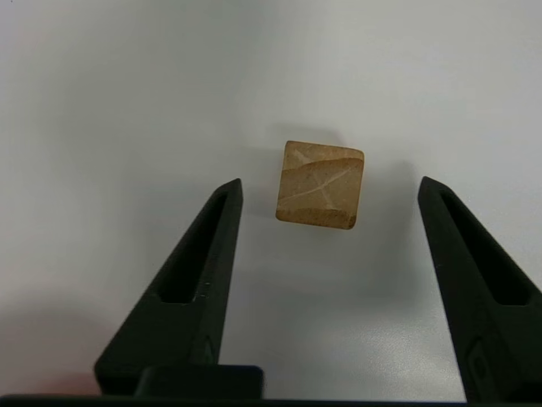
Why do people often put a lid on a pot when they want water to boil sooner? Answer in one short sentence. The lid traps heat and steam, so the water warms up faster.
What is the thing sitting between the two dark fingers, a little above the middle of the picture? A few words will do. A small wooden cube
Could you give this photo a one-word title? Reach
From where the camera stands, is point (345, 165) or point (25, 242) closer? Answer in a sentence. Between point (345, 165) and point (25, 242), the one more in the foreground is point (345, 165).
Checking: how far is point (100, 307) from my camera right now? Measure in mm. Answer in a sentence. In this image, the depth of point (100, 307) is roughly 154 mm.
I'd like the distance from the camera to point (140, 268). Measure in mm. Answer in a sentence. Seen from the camera, point (140, 268) lies at a depth of 151 mm.
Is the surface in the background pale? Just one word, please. Yes
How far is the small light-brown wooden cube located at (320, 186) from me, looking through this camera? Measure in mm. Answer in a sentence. The distance between the lens and the small light-brown wooden cube located at (320, 186) is 110 mm.
